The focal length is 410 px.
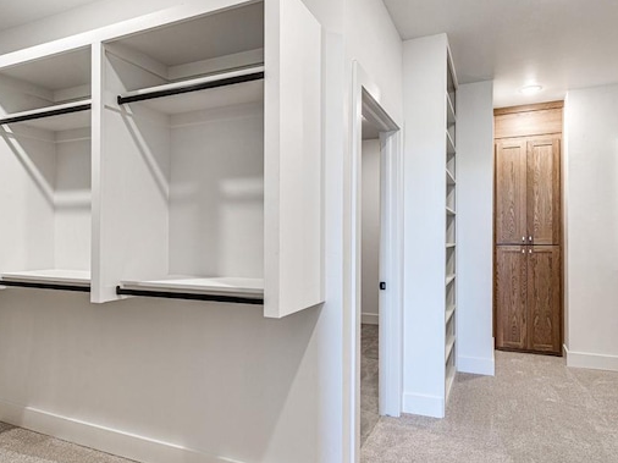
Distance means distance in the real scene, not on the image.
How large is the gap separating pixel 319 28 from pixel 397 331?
185cm

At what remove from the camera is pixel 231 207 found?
1.98 metres

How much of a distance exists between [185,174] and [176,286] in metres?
0.67

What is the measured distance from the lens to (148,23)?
1.69 metres

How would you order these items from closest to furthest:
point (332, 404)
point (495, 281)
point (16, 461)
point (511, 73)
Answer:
1. point (332, 404)
2. point (16, 461)
3. point (511, 73)
4. point (495, 281)

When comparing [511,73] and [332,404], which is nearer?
[332,404]

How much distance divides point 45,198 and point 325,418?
1.99 m

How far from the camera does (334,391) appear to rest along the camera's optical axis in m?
1.69

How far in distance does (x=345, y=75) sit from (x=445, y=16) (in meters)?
1.23

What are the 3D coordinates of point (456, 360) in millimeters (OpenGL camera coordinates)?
(1299, -1141, -3502)

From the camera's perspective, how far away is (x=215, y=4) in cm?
153

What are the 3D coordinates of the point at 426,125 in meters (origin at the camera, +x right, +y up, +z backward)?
(0.80, 0.72, -2.74)

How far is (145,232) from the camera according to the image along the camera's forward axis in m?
1.96

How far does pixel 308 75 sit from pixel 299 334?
1059mm

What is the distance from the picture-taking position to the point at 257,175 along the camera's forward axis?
6.31ft

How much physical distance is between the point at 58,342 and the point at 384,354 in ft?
6.45

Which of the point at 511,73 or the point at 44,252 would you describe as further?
the point at 511,73

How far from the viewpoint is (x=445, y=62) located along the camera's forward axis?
268cm

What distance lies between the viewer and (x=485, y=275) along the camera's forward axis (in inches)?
135

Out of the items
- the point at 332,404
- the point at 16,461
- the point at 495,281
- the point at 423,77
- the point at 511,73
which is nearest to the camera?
the point at 332,404

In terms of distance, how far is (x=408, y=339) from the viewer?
2743 mm

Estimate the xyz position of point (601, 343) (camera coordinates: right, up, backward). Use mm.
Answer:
(2626, -1009, -3484)
